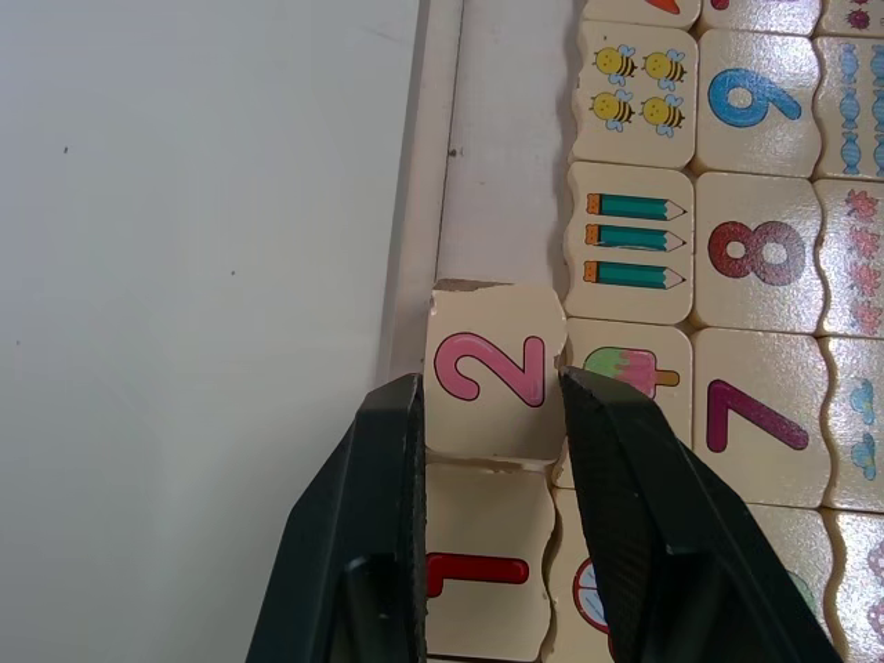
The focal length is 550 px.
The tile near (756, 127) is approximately 0.026 m in width.
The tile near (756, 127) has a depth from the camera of 0.124 m.
